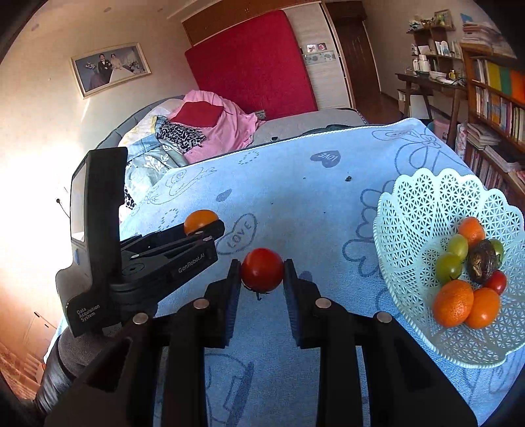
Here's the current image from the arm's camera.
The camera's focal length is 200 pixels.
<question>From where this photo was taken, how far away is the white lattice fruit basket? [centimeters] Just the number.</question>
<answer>17.4</answer>
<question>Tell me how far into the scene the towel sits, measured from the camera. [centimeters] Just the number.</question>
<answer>30.2</answer>
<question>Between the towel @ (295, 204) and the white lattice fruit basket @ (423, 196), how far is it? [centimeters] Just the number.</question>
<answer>18.5</answer>
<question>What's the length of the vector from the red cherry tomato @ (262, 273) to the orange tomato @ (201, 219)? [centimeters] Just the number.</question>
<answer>12.6</answer>
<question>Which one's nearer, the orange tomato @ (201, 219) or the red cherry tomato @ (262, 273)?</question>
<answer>red cherry tomato</answer>
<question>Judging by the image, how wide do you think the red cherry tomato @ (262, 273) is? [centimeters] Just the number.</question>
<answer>2.9</answer>
